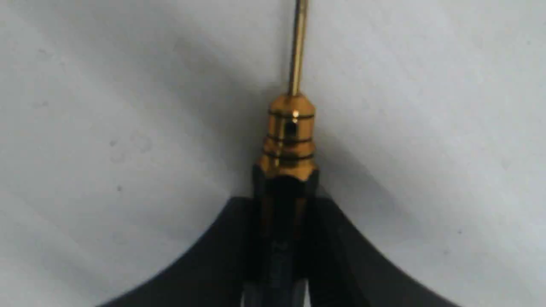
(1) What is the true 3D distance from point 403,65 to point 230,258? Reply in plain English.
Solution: Straight line: 63mm.
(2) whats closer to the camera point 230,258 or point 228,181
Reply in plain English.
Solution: Point 230,258 is closer to the camera.
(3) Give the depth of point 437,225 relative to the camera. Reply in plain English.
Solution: The depth is 112mm.
